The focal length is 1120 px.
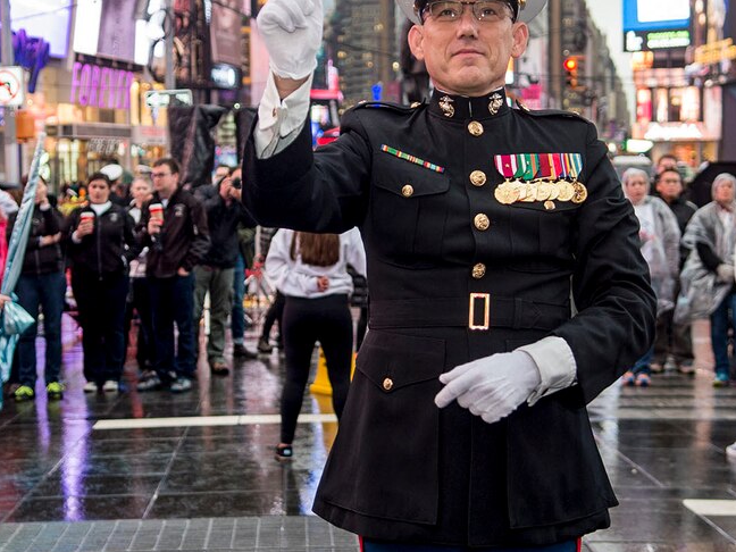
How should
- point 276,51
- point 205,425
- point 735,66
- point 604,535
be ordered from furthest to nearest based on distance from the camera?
point 735,66, point 205,425, point 604,535, point 276,51

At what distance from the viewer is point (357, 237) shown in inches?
318

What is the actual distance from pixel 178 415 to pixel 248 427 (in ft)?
2.96

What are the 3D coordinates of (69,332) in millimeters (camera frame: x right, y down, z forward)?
(-4170, 783, 15735)

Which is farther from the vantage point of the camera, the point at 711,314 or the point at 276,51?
the point at 711,314

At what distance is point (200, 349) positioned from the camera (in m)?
13.9

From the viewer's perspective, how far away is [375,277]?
2655 millimetres

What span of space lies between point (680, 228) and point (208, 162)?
548 centimetres

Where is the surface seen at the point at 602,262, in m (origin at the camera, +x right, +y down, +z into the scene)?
(0.54, -0.03, 2.55)

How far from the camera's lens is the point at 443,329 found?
2.52 meters

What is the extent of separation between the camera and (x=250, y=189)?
2294mm

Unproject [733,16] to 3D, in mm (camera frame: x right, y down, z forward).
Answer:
(17436, -12384, 52772)

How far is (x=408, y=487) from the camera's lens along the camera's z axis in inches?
98.2

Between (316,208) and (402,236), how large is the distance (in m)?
0.26

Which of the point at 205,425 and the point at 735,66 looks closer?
the point at 205,425

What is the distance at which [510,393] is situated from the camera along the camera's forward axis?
2.28 metres

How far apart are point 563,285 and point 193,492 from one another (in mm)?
4746

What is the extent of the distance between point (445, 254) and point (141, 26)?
212 ft

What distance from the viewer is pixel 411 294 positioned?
2.56 m

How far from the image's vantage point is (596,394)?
2.48m

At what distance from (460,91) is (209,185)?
32.6ft

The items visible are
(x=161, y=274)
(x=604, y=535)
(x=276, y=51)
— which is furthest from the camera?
(x=161, y=274)

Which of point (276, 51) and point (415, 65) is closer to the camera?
point (276, 51)
